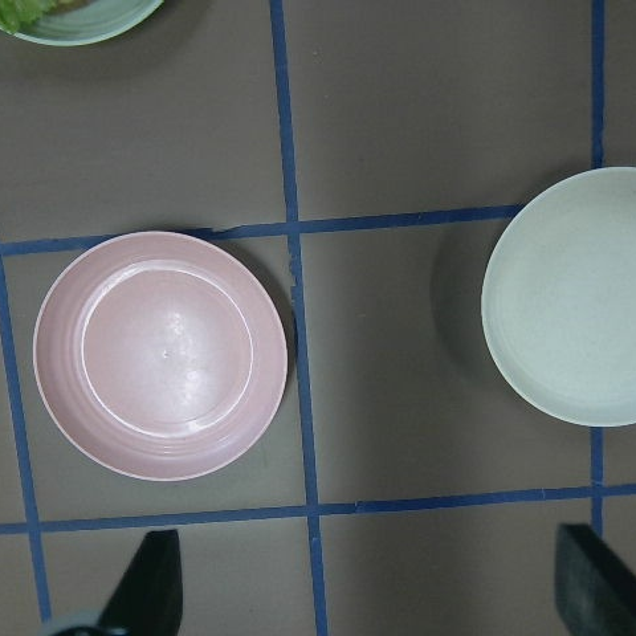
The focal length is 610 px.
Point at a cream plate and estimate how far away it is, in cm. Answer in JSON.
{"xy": [607, 296], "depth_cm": 49.0}
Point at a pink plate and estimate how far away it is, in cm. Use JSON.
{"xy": [160, 355], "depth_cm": 50.7}
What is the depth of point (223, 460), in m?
0.509
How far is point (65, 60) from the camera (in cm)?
47.4
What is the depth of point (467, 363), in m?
0.507
